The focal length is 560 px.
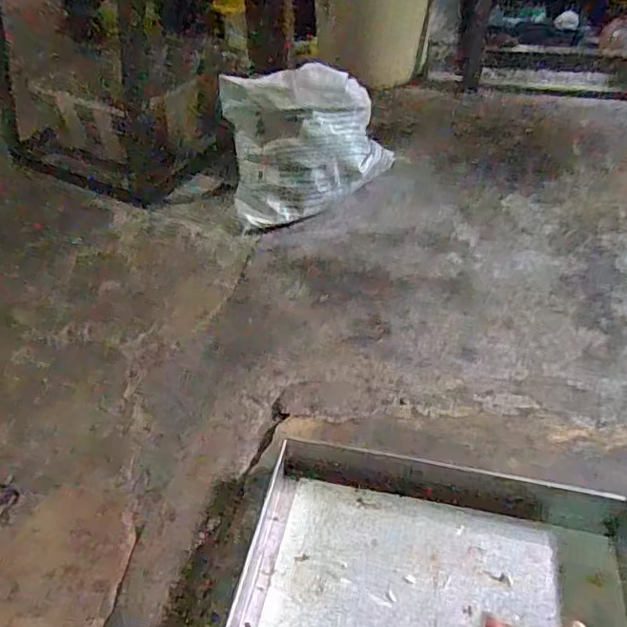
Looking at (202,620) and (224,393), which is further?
(224,393)

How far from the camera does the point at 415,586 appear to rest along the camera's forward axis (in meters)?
0.693

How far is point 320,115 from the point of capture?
114.5cm

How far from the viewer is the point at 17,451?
34.25 inches

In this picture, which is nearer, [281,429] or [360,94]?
[281,429]

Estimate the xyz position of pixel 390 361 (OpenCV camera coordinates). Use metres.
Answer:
(0.131, 0.082, 0.960)

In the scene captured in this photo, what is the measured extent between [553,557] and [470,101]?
1.367 metres

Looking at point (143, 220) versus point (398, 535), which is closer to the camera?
point (398, 535)

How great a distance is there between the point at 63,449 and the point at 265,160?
686 millimetres

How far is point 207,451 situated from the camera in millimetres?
853

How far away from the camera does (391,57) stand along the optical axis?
1.708m

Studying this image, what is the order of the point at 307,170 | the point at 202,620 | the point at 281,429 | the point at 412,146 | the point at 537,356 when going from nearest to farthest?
the point at 202,620 < the point at 281,429 < the point at 537,356 < the point at 307,170 < the point at 412,146

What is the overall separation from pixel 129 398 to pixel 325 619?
1.541 ft

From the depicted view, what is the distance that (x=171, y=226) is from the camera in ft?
4.125

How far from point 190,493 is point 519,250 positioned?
808 millimetres

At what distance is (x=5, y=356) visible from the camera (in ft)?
3.316

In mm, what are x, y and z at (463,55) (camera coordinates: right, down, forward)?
(498, -856, 1873)

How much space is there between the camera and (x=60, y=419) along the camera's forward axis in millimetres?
912

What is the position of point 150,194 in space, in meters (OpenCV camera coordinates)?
(-0.389, -0.282, 1.342)

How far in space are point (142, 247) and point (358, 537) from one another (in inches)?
30.16

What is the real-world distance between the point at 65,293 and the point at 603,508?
3.236 ft

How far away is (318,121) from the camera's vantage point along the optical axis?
3.761ft

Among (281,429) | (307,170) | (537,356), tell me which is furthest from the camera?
(307,170)
